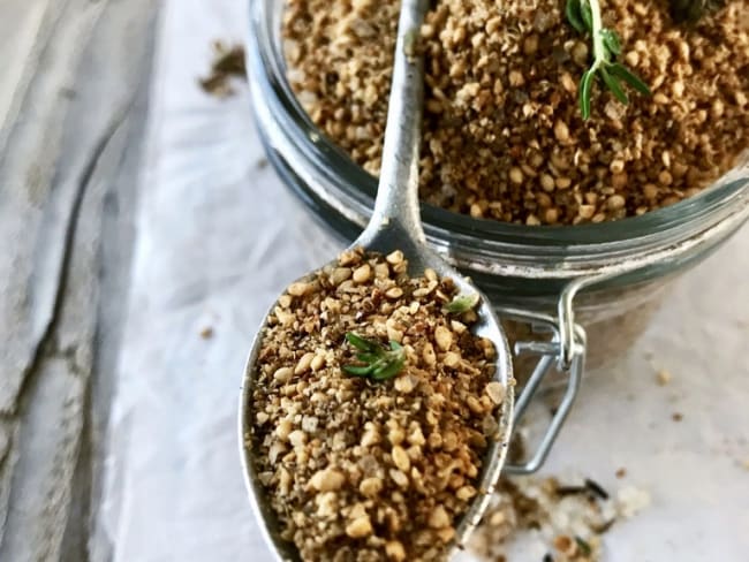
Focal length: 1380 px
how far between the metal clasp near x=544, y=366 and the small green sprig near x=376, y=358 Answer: 1.6 inches
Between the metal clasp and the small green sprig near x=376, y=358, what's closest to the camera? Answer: the small green sprig
